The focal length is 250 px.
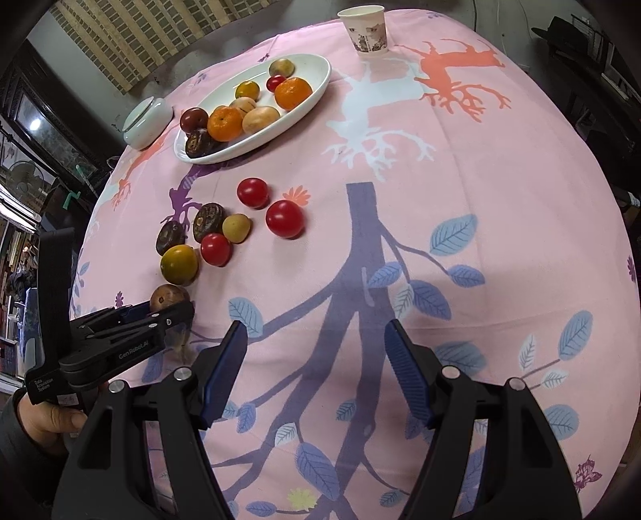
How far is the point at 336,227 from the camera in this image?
0.657 ft

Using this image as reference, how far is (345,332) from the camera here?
16.9cm

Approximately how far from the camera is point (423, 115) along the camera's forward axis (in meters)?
0.21

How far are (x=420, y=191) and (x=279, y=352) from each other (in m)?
0.17

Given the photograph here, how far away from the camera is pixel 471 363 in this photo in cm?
12.9

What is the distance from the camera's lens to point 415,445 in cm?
12.1

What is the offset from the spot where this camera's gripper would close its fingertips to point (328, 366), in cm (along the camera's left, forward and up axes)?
(-0.7, 3.5, -3.8)

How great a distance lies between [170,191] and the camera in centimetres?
30.1

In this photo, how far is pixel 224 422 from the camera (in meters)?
0.17

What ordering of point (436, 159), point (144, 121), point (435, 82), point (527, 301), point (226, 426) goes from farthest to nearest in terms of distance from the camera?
point (144, 121), point (435, 82), point (436, 159), point (226, 426), point (527, 301)

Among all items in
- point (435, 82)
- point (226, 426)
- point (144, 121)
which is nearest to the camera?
point (226, 426)

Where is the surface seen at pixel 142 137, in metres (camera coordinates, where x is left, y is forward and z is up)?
(0.396, 0.398, 0.281)

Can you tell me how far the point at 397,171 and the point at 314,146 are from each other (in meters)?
0.10

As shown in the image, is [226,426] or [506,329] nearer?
[506,329]

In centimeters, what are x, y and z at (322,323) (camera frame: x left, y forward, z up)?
(-0.4, 17.7, -4.5)

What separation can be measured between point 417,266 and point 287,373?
123mm

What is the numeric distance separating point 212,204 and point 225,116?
112mm

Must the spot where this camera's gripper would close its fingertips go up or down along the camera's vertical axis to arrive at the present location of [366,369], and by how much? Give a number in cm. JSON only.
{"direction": "down", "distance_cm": 3.7}

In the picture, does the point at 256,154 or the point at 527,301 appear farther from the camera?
the point at 256,154

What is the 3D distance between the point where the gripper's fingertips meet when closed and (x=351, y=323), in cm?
4.7

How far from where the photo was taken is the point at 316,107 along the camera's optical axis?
264 millimetres

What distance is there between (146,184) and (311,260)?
0.37 meters

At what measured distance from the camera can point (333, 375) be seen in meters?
0.16

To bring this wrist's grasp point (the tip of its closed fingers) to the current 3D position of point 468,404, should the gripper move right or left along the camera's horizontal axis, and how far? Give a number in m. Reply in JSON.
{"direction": "right", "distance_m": 0.044}

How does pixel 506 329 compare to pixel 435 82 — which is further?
pixel 435 82

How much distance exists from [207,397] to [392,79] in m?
0.35

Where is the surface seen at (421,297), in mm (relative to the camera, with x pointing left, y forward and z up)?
(-72, 159, -25)
